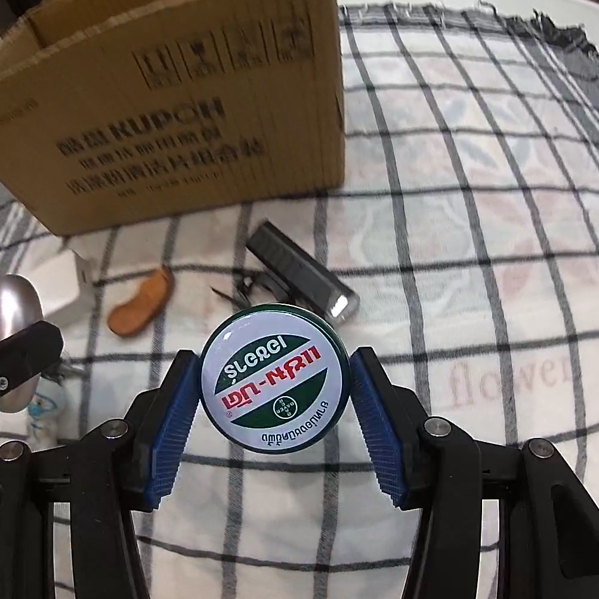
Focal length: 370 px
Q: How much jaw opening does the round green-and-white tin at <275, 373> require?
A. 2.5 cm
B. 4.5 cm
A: B
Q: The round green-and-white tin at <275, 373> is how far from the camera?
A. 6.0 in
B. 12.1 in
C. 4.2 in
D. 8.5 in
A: C
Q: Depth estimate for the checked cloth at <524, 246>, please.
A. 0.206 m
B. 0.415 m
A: A
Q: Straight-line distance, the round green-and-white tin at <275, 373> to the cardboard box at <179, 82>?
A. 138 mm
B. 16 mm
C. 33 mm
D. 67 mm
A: A
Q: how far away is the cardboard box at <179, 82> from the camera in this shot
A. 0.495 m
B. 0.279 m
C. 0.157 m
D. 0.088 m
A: C
